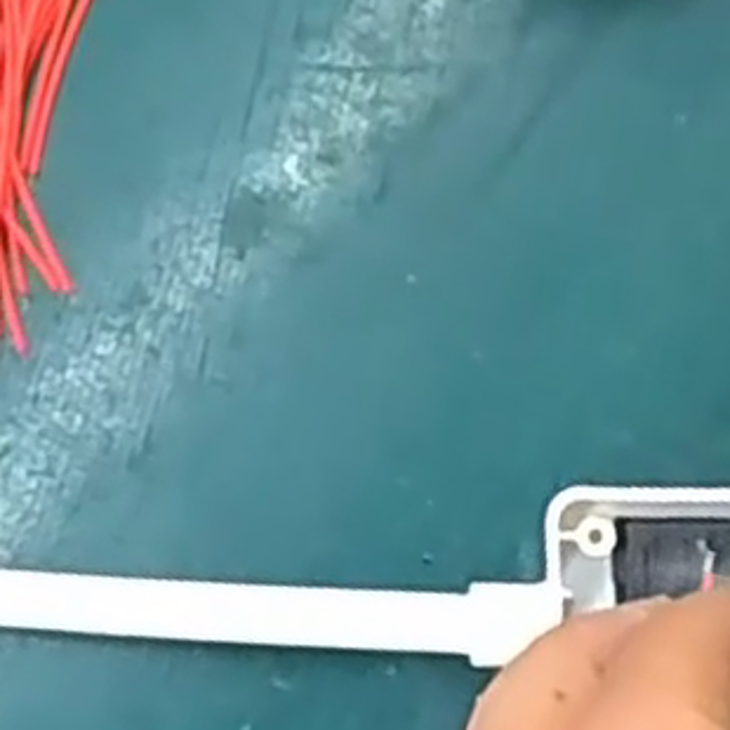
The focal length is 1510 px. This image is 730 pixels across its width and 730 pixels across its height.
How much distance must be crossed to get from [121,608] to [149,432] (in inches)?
1.08

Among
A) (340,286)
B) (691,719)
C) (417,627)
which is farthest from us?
(340,286)

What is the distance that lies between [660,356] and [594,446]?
18 mm

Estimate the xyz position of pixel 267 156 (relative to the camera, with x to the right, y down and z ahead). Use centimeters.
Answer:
(-1.6, -3.4, 24.2)

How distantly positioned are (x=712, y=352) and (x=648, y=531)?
3.5 cm

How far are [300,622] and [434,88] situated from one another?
89 millimetres

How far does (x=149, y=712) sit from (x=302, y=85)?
101 mm

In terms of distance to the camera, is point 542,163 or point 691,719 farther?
point 542,163

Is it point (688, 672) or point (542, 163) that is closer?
point (688, 672)

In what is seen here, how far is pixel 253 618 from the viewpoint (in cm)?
21.5

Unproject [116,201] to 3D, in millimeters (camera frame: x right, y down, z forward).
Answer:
(-40, -26, 239)

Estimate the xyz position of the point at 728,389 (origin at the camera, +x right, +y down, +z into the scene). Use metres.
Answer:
(0.055, 0.004, 0.234)

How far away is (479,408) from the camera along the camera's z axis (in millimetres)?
233

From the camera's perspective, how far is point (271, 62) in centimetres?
24.6

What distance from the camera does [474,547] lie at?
227 millimetres

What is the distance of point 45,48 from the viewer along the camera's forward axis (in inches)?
9.59

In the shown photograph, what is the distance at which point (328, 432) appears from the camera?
23.2 centimetres

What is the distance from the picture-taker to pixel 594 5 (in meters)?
0.25

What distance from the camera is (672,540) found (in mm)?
212

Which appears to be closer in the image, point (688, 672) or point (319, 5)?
point (688, 672)

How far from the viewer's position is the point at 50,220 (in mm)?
237

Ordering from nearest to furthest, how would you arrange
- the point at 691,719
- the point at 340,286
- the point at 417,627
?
the point at 691,719 < the point at 417,627 < the point at 340,286
